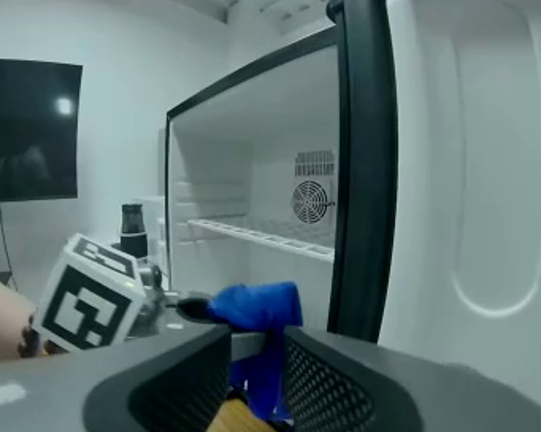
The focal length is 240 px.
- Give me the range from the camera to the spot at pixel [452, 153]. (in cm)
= 9.5
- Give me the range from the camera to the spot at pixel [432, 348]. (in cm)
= 10.4
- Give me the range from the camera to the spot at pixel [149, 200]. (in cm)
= 81.5
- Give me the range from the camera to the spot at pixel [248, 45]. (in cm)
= 199.7
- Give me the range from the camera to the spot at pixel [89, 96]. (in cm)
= 129.6
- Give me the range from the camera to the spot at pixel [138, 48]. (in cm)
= 147.6
